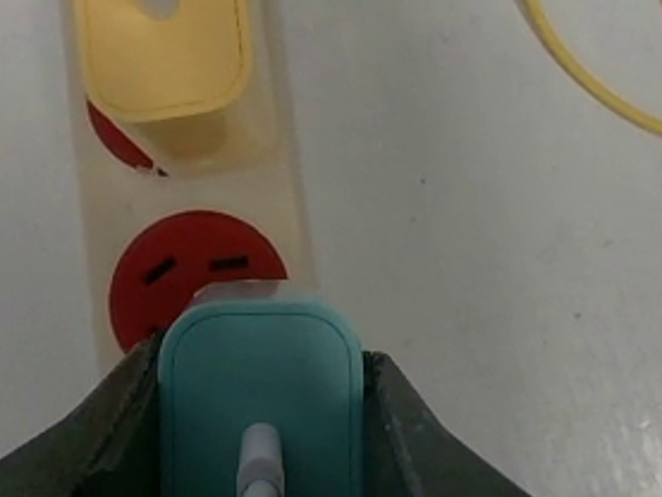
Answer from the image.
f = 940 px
Which of point [405, 249] and point [170, 170] is at the greater distance from the camera?
(A) point [170, 170]
(B) point [405, 249]
-> (B) point [405, 249]
whether point [175, 445] is farther from the viewer than point [185, 285]
(A) No
(B) Yes
-> (A) No
How much distance lies between point [170, 170] and point [175, 445], point to point?
(A) 17.0 cm
(B) 7.8 cm
-> (B) 7.8 cm
What's the camera depth reading for point [548, 488]?
(A) 21.3 cm
(B) 6.6 cm
(C) 38.1 cm
(D) 11.9 cm
-> (A) 21.3 cm
ok so point [146, 130] and point [515, 48], which one is further away from the camera in this shot
(A) point [146, 130]
(B) point [515, 48]
-> (B) point [515, 48]
